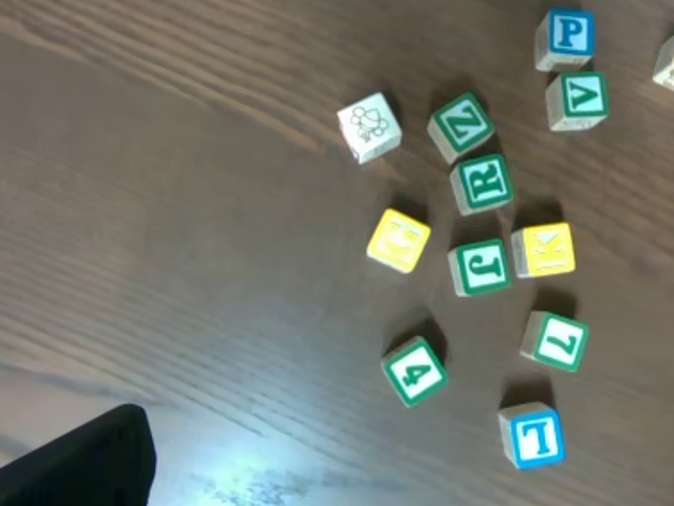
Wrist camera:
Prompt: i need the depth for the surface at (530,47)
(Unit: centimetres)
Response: 38.5 cm

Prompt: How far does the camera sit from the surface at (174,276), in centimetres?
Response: 38.2 cm

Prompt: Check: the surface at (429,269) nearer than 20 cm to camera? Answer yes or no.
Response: No

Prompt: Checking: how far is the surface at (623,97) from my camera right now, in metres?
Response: 0.380 m

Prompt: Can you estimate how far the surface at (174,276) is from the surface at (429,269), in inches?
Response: 6.3 in

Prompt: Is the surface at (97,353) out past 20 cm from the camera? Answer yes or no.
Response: Yes

